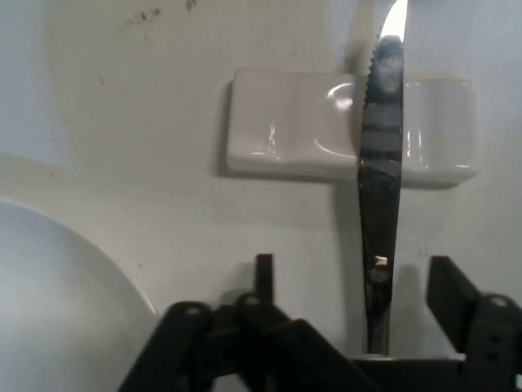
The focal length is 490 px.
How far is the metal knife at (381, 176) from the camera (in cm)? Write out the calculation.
True span ≈ 1.7 cm
Opposite edges: (358, 175), (400, 177)
Span in pixels = √((400 - 358)² + (177 - 175)²) = 42 px
Depth = focal length × true span / span in pixels = 490 × 1.7 / 42 = 19.8 cm
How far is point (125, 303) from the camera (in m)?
0.189
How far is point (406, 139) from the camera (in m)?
0.201
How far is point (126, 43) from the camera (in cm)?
22.3
